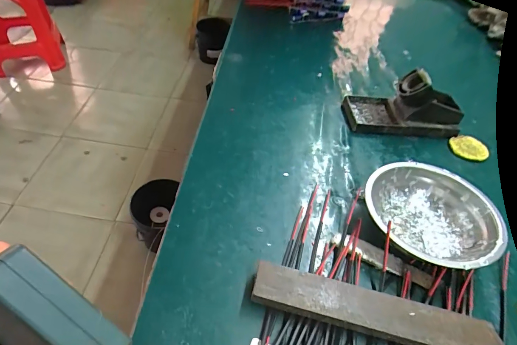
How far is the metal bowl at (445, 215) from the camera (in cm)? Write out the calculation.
Endpoints: (365, 183), (506, 248)
Actual span ≈ 16.1 cm
Span in pixels = √((506 − 365)² + (248 − 183)²) = 155 px
Focal length ≈ 320 px
Depth = focal length × actual span ÷ span in pixels = 320 × 16.1 ÷ 155 = 33.2 cm
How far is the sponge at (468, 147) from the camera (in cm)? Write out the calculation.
Endpoints: (448, 141), (489, 154)
Actual span ≈ 5.9 cm
Span in pixels = √((489 − 448)² + (154 − 141)²) = 43 px
Depth = focal length × actual span ÷ span in pixels = 320 × 5.9 ÷ 43 = 43.9 cm
